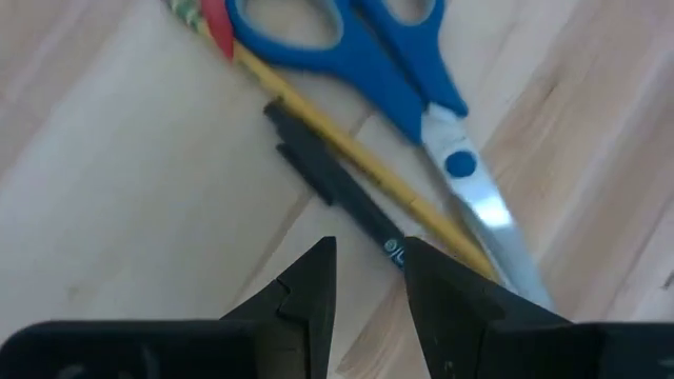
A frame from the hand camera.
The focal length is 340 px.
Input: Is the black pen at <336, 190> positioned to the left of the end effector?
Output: yes
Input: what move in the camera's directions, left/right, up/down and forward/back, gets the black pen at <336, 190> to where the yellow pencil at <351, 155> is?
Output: right: 0.5 cm, up: 1.3 cm, forward: 0.2 cm
